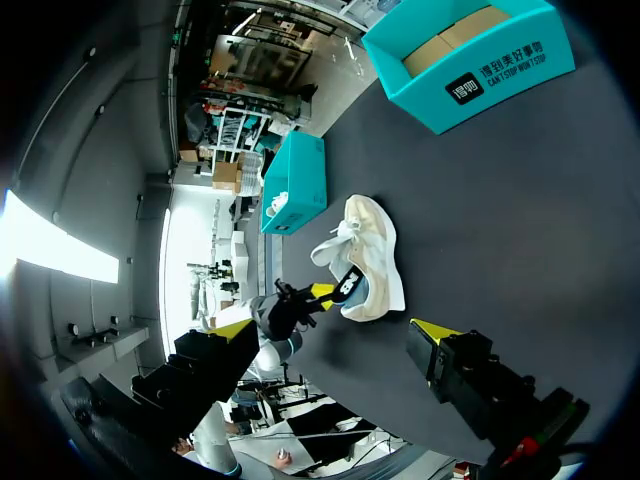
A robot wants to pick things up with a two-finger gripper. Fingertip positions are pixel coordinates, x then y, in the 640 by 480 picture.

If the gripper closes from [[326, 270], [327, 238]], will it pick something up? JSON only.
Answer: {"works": true}

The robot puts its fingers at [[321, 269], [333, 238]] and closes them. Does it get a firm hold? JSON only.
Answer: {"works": false, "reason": "slips"}

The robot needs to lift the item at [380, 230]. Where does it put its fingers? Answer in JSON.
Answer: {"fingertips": [[326, 269], [327, 238]]}

